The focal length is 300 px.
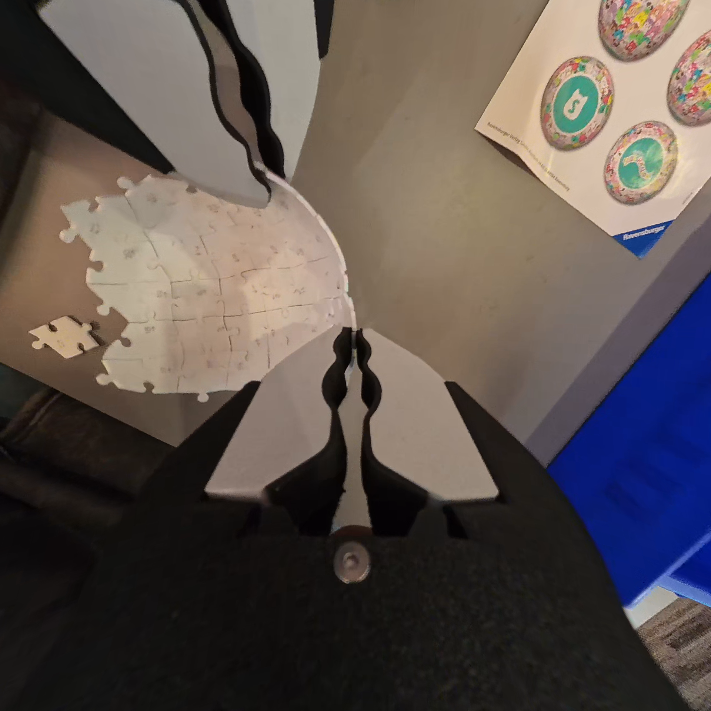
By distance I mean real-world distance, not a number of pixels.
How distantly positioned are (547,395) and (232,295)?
241 mm

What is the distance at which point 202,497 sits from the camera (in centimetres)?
6.2

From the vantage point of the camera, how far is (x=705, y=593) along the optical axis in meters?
0.237

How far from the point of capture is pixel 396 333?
217 mm

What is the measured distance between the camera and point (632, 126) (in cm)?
18.2

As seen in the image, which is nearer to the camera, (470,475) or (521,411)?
(470,475)

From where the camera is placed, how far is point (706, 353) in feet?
0.620

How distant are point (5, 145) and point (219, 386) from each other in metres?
0.182

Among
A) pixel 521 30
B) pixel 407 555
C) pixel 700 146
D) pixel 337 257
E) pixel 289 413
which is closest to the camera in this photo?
pixel 407 555

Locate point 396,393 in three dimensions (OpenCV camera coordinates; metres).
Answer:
(0.012, 0.012, 0.090)

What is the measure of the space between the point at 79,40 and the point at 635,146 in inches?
10.63

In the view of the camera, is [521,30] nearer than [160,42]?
No

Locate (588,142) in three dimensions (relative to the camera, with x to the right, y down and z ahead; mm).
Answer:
(144, -131, 184)

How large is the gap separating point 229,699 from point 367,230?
0.664 ft

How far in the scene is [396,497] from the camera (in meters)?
0.069

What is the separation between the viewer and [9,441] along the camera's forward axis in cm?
26.4

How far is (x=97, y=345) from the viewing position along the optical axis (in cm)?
20.8
